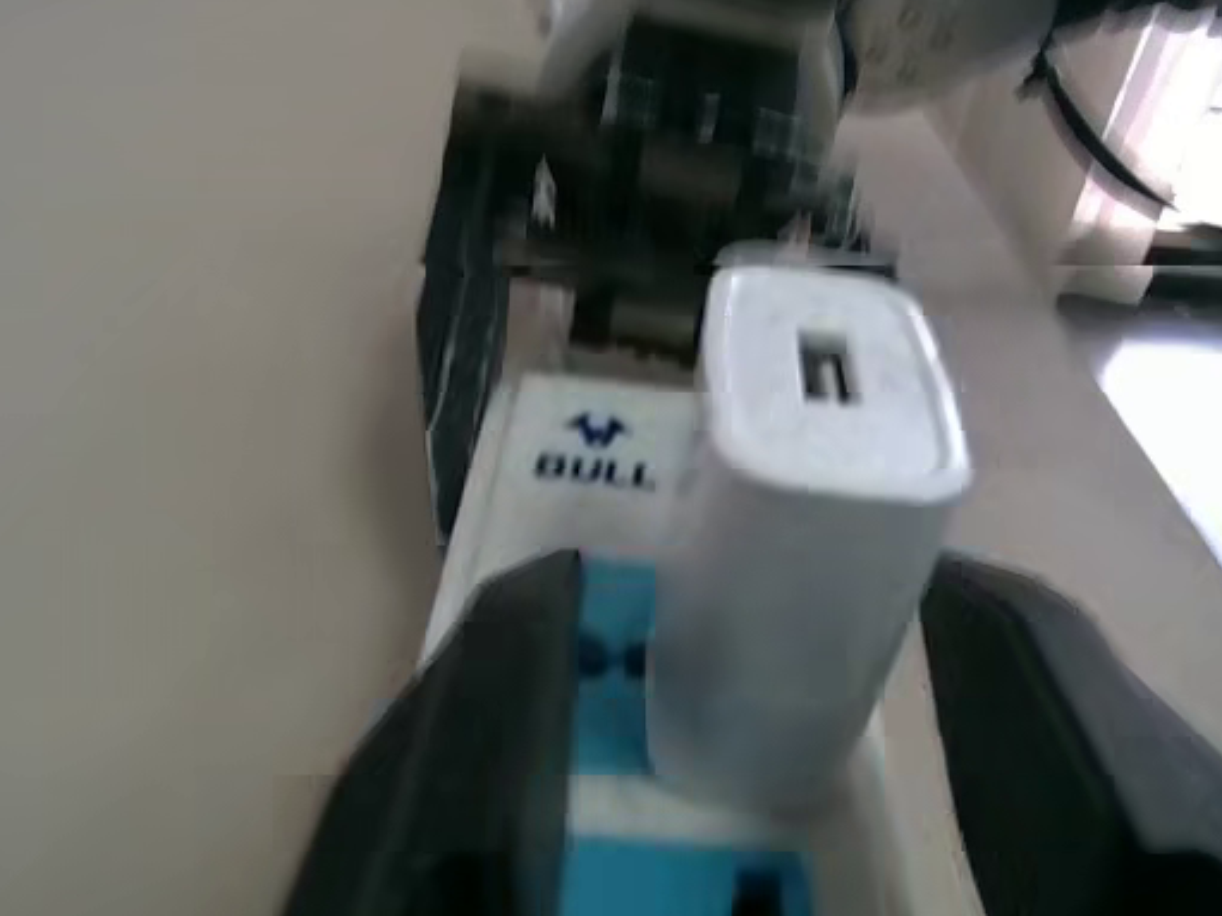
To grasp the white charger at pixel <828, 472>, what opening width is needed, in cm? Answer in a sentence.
A grasp on the white charger at pixel <828, 472> requires a jaw opening of about 2.4 cm.
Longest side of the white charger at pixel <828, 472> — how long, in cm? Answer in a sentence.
Judging from the image, the white charger at pixel <828, 472> is about 5.7 cm long.
